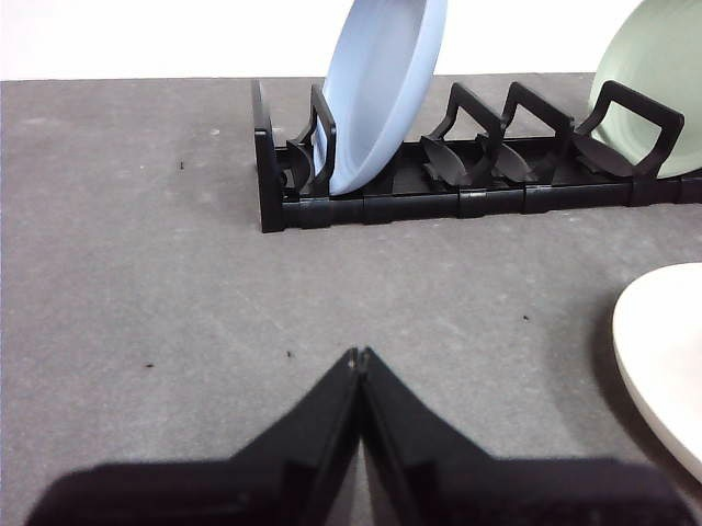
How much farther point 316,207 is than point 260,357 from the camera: 4 inches.
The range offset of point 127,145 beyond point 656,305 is 7 inches.
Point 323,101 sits 15 inches from the camera.
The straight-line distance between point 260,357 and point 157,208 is 7 inches.
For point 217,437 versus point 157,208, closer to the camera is point 217,437.
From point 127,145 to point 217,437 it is 14 inches.
